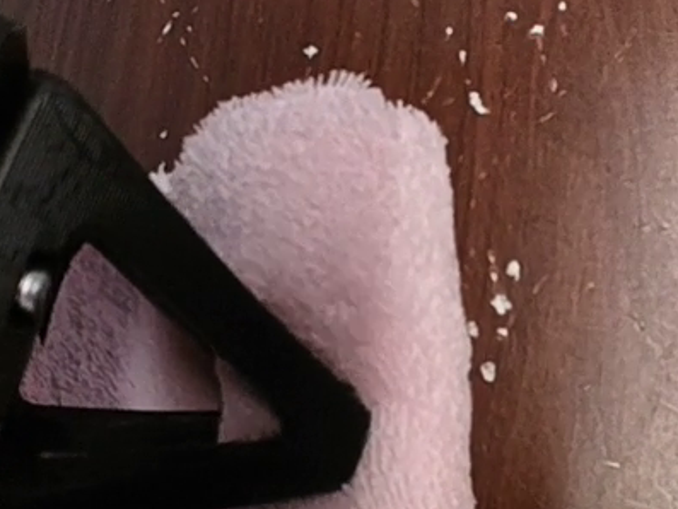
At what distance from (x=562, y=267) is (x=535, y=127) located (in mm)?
33

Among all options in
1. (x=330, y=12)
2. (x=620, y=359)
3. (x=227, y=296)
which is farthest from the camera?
(x=330, y=12)

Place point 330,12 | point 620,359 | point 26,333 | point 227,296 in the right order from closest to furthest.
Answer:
point 26,333 < point 227,296 < point 620,359 < point 330,12

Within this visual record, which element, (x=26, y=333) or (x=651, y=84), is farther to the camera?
(x=651, y=84)

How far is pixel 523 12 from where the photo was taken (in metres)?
0.129

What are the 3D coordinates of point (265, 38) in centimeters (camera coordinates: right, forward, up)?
(-2.0, 15.0, 5.9)

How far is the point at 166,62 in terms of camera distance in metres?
0.159

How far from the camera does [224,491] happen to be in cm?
8.8

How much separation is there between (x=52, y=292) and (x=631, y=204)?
114 millimetres

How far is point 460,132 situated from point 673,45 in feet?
0.192

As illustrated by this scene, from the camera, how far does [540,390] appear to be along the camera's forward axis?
0.386 ft

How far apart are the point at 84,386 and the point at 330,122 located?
0.097 m

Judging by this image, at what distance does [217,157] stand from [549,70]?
0.083 metres

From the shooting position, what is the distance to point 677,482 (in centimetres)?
10.5

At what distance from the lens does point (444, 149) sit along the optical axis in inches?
5.17

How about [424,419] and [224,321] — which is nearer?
[224,321]

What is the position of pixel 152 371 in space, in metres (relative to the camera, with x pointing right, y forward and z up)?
(-0.049, 0.143, -0.030)

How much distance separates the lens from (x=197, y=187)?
0.141 metres

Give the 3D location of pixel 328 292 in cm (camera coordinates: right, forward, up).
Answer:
(-0.2, 12.7, -0.9)

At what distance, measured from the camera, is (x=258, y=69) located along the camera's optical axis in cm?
14.9

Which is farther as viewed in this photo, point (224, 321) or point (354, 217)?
point (354, 217)

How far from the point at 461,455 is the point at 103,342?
0.098m

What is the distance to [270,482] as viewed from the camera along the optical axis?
0.095 metres
